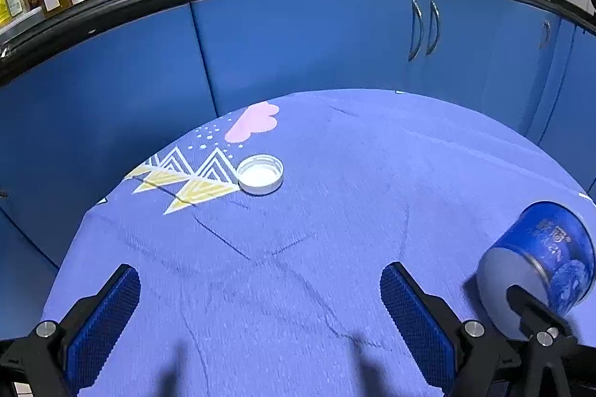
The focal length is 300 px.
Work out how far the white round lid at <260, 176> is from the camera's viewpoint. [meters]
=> I'd say 0.253 meters.
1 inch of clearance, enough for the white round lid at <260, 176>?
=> No
